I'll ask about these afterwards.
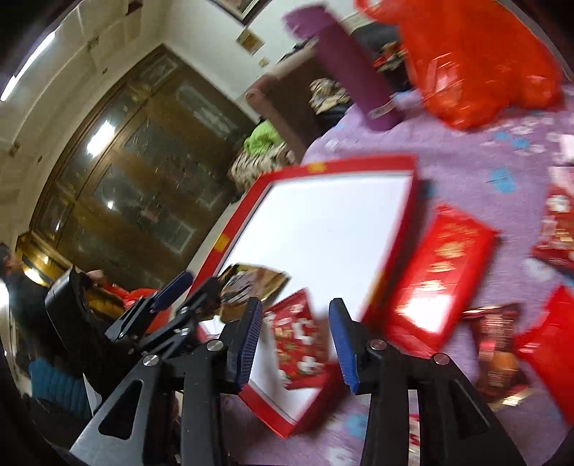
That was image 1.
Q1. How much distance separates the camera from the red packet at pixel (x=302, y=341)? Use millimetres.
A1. 159 millimeters

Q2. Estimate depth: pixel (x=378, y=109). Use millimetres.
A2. 241 millimeters

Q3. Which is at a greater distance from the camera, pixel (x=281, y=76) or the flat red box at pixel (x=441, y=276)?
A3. pixel (x=281, y=76)

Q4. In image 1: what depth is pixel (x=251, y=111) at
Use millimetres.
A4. 2762 millimeters

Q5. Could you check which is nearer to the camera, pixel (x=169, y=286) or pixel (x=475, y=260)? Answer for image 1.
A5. pixel (x=475, y=260)

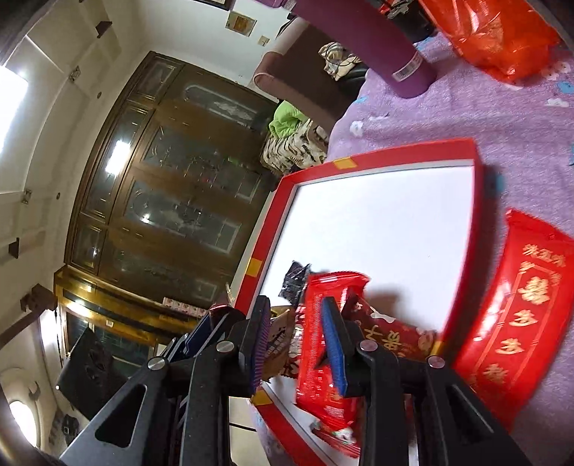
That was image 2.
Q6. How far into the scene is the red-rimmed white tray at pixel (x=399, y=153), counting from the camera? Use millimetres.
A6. 162 millimeters

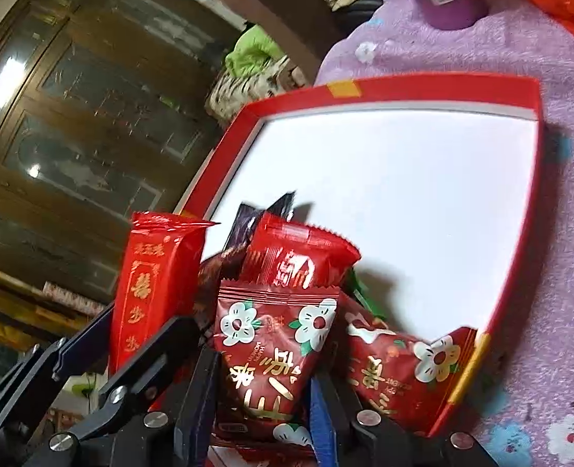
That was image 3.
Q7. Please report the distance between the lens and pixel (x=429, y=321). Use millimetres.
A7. 120 millimeters

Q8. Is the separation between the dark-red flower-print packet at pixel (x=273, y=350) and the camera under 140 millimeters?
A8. yes

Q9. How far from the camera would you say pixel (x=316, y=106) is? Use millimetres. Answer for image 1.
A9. 1117 millimeters

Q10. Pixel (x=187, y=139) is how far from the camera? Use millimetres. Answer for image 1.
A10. 2489 millimeters

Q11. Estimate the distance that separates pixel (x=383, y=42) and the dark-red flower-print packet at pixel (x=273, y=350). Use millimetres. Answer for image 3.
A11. 235 millimeters

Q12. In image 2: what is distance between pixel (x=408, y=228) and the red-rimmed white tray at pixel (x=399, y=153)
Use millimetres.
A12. 61 millimeters

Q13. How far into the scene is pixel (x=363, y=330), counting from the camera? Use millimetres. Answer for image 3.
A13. 104 millimeters

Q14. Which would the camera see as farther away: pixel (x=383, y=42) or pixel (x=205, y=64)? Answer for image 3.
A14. pixel (x=205, y=64)

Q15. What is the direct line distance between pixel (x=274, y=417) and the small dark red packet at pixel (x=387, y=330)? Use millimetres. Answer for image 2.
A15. 154 millimeters

